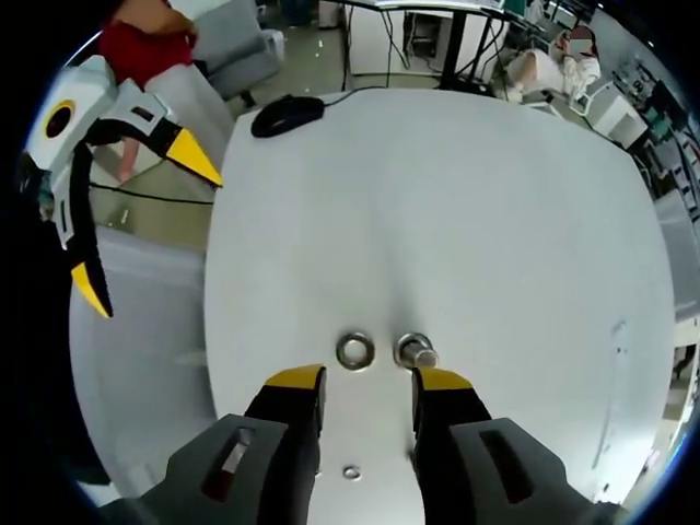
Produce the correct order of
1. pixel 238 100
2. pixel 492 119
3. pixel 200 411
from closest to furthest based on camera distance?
pixel 200 411 < pixel 492 119 < pixel 238 100

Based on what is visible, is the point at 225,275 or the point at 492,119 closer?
the point at 225,275

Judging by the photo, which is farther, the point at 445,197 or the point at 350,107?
the point at 350,107

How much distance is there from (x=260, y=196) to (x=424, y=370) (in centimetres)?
25.2

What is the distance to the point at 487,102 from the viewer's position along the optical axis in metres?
0.28

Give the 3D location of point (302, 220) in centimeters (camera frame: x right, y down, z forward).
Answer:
(-5.9, -5.1, 24.0)

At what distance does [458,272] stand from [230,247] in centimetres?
25.0

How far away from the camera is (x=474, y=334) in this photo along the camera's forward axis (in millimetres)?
201

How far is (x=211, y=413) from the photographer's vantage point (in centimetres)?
19.7

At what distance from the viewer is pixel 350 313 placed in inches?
8.41

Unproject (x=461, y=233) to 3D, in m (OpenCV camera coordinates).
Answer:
(0.109, -0.036, 0.227)

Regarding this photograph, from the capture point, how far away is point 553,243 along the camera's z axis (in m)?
0.22

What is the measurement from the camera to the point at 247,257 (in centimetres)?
23.4

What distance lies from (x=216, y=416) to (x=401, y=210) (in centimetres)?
32.9

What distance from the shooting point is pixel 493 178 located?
0.24 meters

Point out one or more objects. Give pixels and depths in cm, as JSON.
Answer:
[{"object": "large upright bolt", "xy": [415, 350], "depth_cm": 15.2}, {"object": "black mouse", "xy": [287, 113], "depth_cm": 25.5}]

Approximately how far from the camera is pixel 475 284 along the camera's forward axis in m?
0.21

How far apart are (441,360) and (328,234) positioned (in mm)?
167
